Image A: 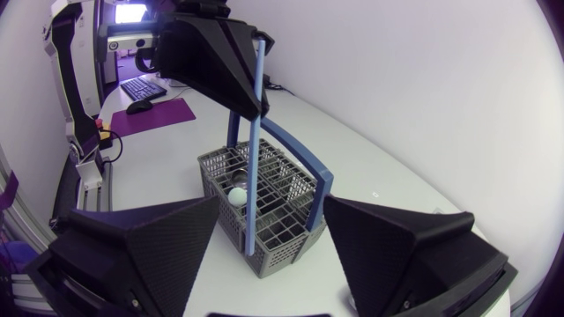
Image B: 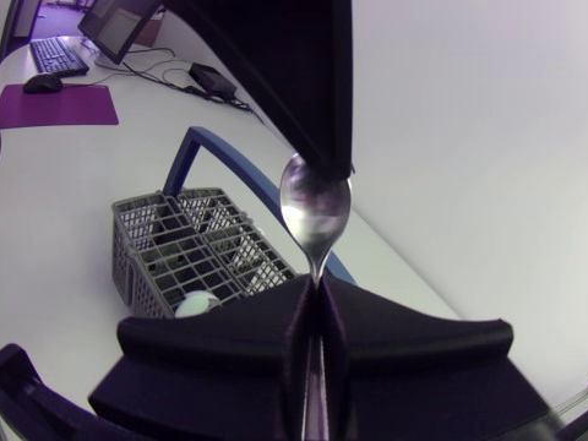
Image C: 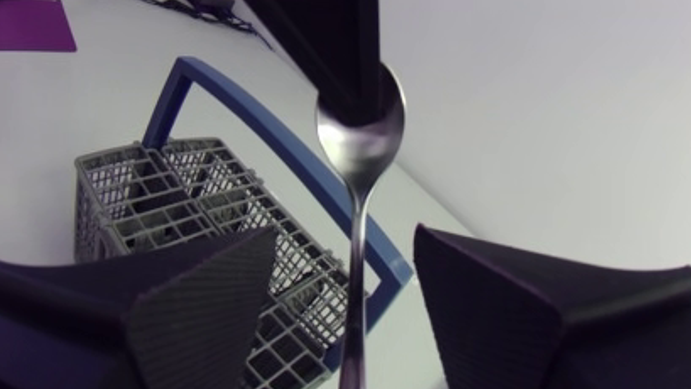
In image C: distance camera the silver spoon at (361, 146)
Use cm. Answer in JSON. {"result_cm": 12}
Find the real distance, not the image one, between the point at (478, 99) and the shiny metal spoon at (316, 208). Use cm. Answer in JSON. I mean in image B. {"result_cm": 69}
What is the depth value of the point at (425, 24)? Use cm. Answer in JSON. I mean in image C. {"result_cm": 74}
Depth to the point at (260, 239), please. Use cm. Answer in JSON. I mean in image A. {"result_cm": 23}
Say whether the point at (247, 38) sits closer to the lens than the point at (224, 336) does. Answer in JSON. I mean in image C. {"result": false}
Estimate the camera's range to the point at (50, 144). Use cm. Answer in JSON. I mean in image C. {"result_cm": 35}
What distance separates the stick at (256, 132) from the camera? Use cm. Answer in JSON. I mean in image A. {"result_cm": 12}
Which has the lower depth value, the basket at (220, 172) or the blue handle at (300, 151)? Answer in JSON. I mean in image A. {"result": "blue handle"}
